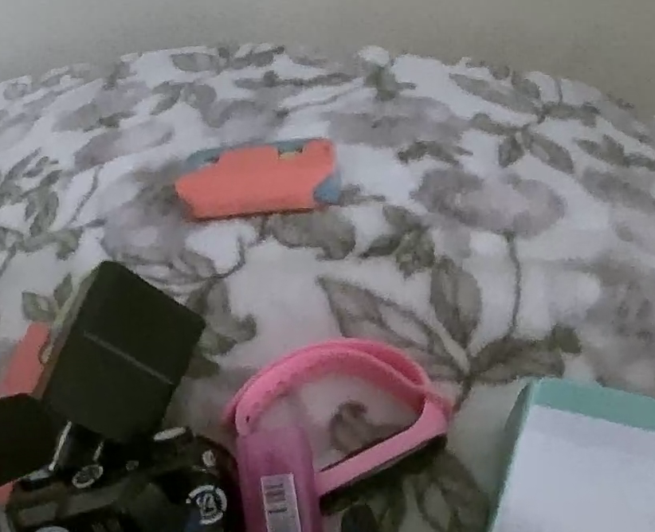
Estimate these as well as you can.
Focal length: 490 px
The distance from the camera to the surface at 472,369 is 159 millimetres.
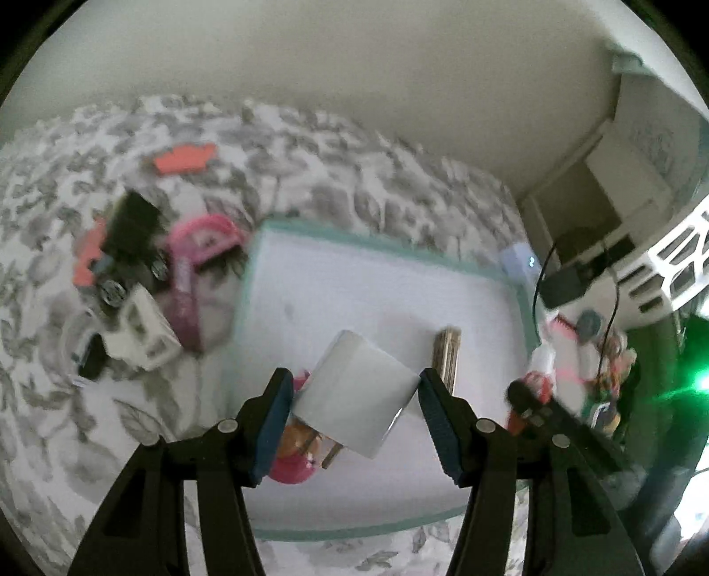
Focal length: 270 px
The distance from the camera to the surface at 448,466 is 78 millimetres.
